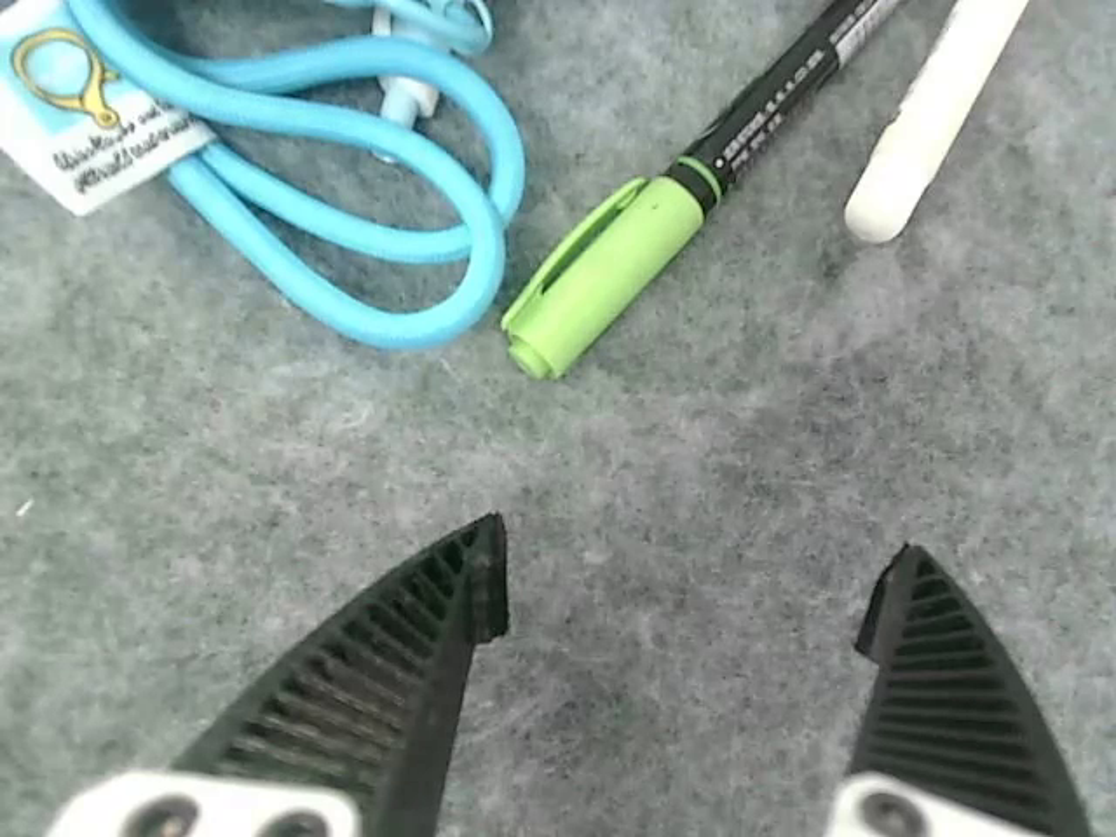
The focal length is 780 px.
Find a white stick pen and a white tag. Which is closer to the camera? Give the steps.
White stick pen: pixel (933, 122), depth ~ 14.1 cm
White tag: pixel (88, 122), depth ~ 12.0 cm
Comparison: 12.0 < 14.1
Answer: white tag
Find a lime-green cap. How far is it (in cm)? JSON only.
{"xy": [611, 269], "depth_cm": 13.1}
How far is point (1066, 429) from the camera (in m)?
0.154
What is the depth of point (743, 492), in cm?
14.2
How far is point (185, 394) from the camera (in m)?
0.126
